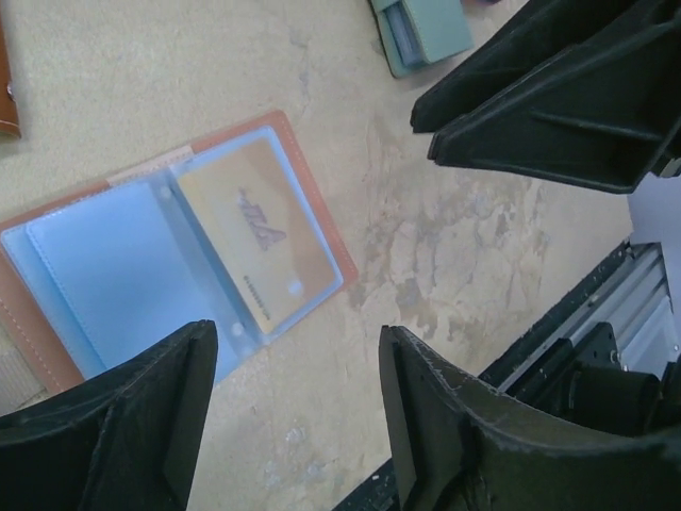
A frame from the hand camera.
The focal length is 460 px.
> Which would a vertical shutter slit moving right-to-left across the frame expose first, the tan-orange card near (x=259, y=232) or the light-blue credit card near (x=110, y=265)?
The tan-orange card.
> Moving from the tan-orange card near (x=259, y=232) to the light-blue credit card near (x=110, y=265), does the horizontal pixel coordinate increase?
No.
